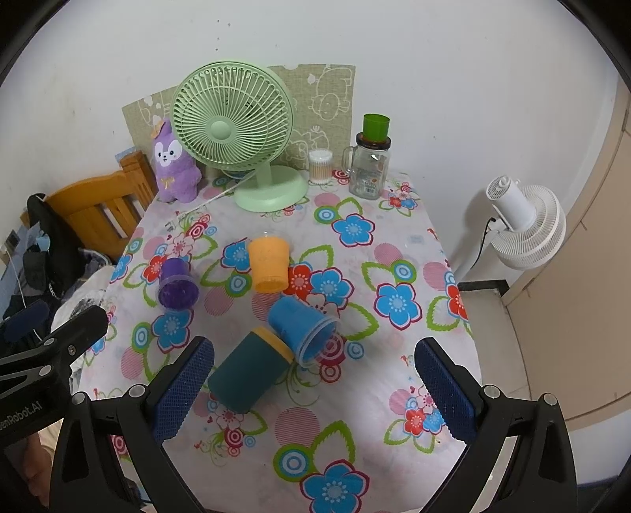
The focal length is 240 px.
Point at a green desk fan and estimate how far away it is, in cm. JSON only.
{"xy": [231, 111], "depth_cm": 29.0}
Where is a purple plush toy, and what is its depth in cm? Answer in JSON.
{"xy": [178, 177], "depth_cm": 49.1}
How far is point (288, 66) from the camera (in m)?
0.389
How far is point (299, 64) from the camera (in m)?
0.387
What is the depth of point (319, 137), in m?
0.540
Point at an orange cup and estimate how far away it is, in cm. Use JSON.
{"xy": [268, 251], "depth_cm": 35.9}
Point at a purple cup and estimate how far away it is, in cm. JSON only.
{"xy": [178, 291], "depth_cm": 35.0}
